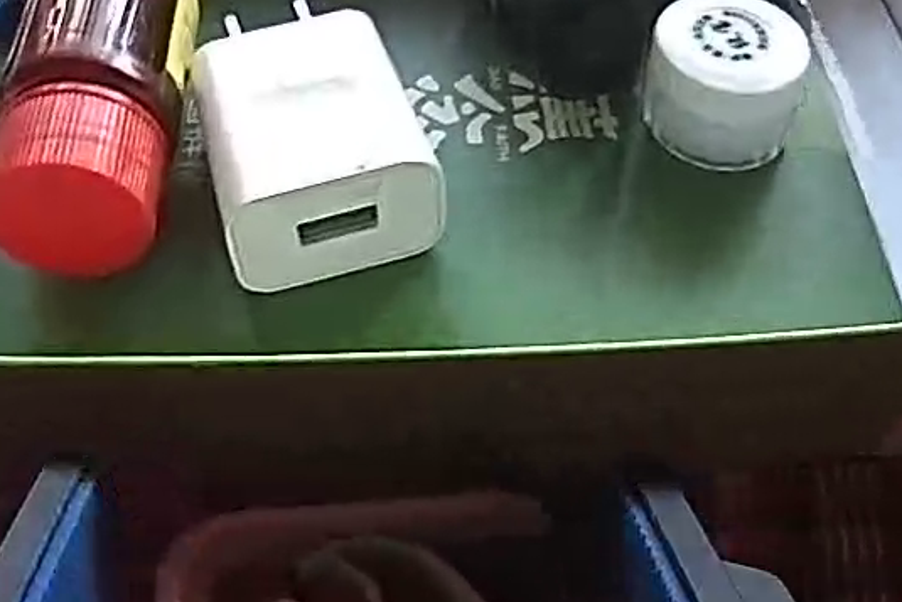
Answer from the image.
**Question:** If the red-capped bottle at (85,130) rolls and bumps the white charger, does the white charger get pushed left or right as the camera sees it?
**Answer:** right

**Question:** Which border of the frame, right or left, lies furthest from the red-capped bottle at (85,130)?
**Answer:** right

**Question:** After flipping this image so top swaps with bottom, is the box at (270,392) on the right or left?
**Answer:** left

